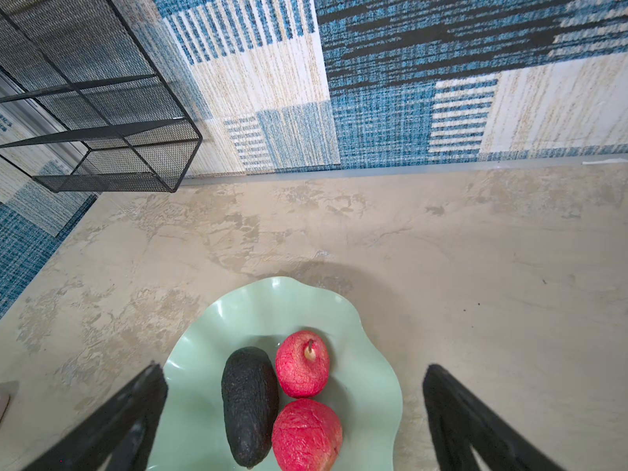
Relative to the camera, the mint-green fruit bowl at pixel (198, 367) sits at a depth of 0.280 m.
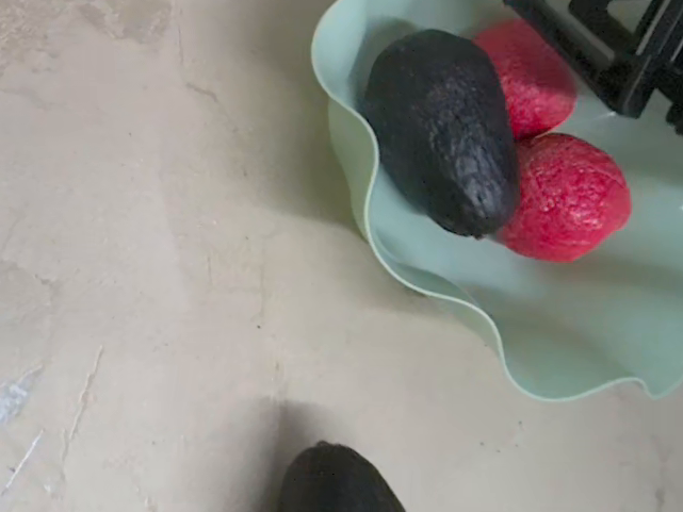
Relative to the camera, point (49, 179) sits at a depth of 0.280 m.
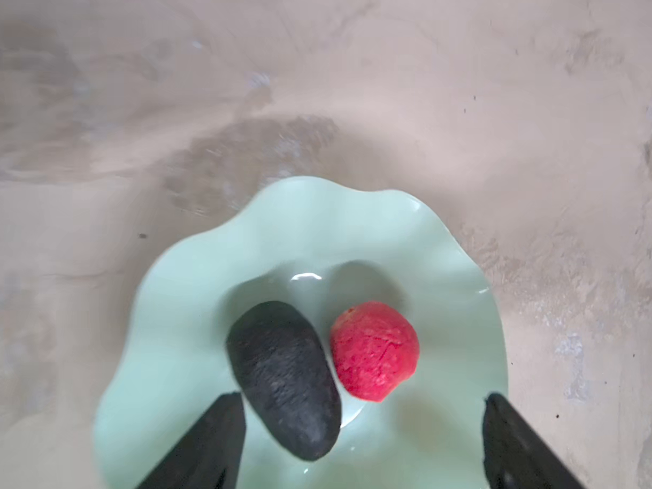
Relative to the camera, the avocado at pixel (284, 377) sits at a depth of 0.213 m.
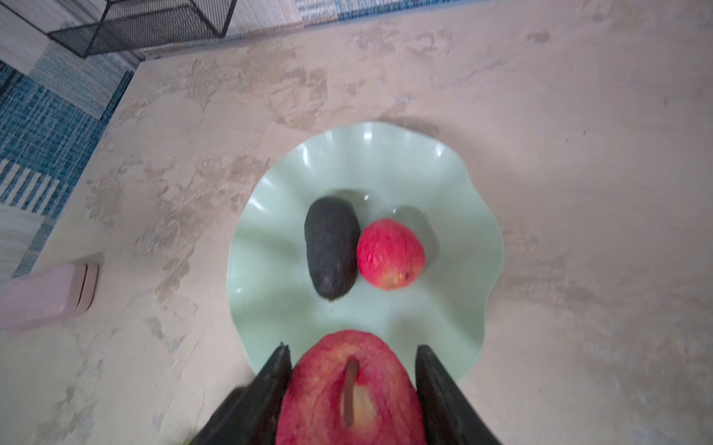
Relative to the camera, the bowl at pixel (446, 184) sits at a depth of 0.213 m.
